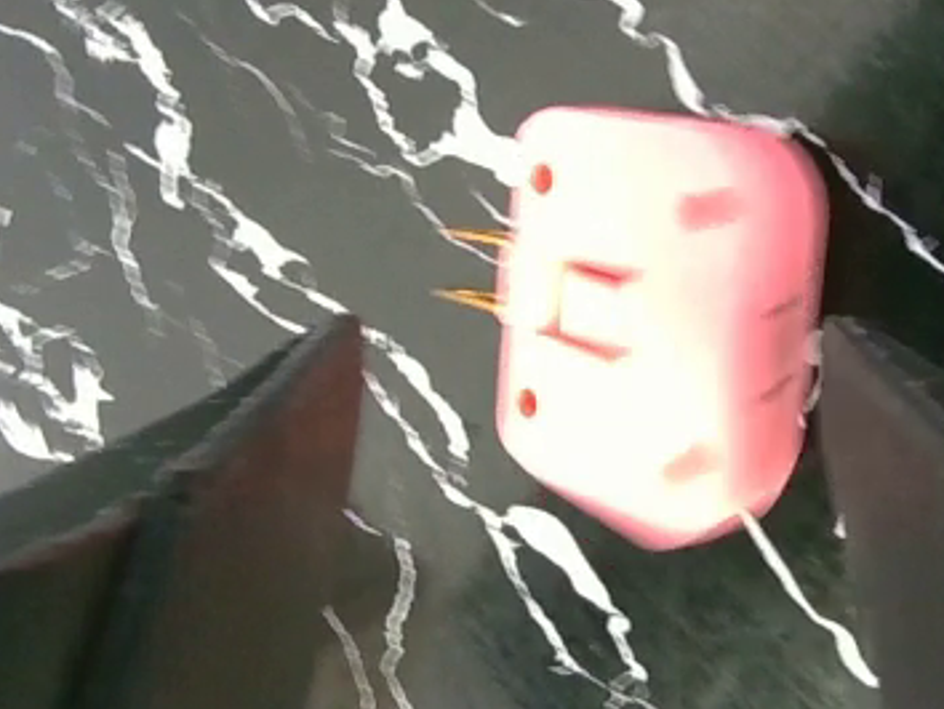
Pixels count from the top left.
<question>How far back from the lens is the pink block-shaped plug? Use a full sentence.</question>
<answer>The depth at the pink block-shaped plug is 15.1 cm.</answer>
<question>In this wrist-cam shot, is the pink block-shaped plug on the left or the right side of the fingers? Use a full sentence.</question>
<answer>From the hand's current position, the pink block-shaped plug is to the right.</answer>
